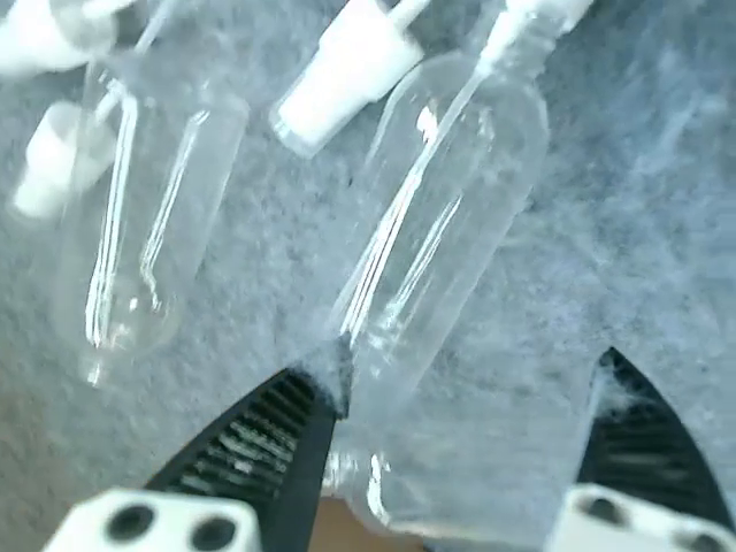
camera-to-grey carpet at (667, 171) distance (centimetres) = 13.8
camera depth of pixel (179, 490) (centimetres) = 8.2
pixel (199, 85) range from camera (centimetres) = 16.4
